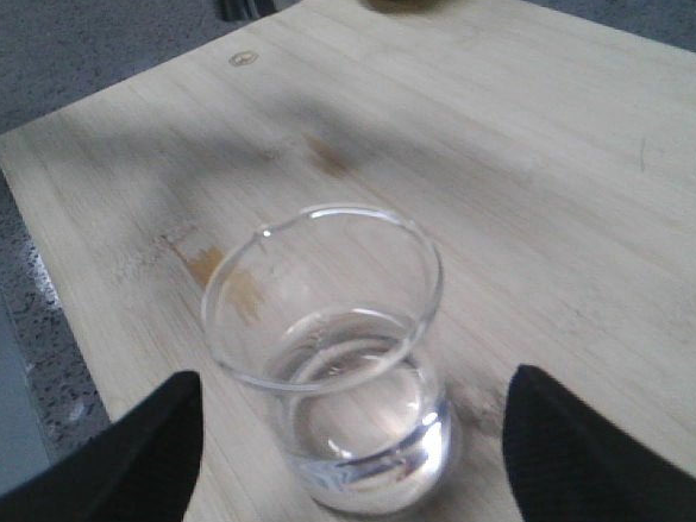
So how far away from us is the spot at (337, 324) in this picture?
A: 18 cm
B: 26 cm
A
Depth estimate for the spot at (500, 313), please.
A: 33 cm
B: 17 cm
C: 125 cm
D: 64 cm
B
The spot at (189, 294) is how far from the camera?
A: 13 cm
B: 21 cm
B
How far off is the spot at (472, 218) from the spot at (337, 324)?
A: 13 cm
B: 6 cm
B
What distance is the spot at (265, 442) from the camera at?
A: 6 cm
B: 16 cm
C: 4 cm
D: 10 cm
B
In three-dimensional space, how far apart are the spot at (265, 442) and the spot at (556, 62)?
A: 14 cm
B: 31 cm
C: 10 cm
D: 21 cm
D
